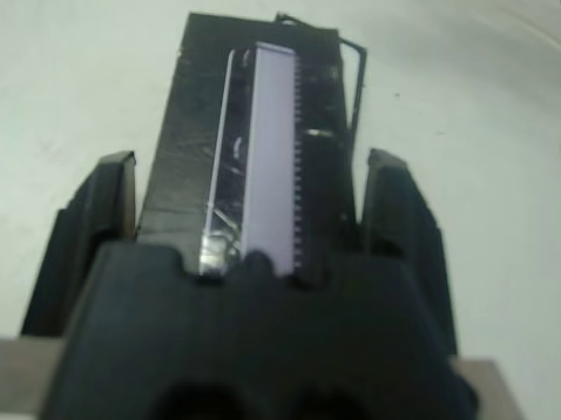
How far into the scene is point column 58, row 123, counting from the camera?
A. 6.6 cm B. 30.8 cm C. 14.2 cm
Answer: C.
Point column 114, row 1 and point column 117, row 115: which one is nearer to the camera?
A. point column 114, row 1 B. point column 117, row 115
Answer: B.
Depth estimate for point column 555, row 266, please.
A. 7.7 cm B. 20.4 cm C. 12.5 cm
Answer: B.
